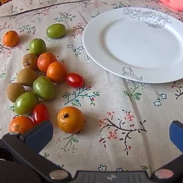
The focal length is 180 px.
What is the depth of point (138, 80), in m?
0.237
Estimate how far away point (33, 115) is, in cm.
20.6
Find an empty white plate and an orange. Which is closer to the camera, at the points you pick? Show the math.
Empty white plate: at (142, 44), depth ≈ 30.6 cm
Orange: at (70, 119), depth ≈ 19.5 cm
Compare the depths: 19.5 < 30.6
Closer to the camera: orange
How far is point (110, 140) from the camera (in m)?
0.203
